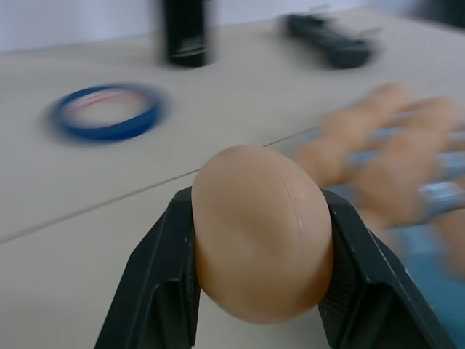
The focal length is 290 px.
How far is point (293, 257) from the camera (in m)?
0.062
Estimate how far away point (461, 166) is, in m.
0.196
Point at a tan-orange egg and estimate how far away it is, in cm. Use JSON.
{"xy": [264, 238], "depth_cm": 6.3}
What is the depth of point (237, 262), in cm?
6.4
